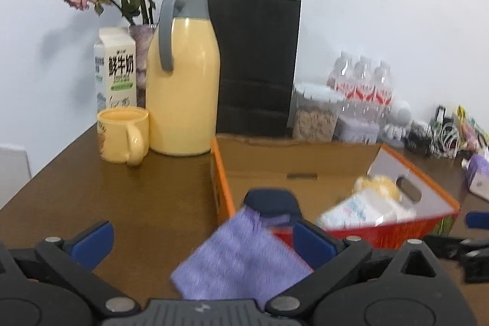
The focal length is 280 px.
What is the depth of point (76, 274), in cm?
7.0
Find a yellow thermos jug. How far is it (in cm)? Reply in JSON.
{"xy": [183, 58], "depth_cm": 46.0}
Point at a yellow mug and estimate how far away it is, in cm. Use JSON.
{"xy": [122, 128], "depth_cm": 45.6}
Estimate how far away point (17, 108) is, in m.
0.793
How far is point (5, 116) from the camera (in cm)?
80.7
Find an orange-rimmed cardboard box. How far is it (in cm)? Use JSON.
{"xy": [321, 174], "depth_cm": 47.8}
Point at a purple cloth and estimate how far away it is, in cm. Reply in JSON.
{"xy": [242, 262], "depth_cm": 21.5}
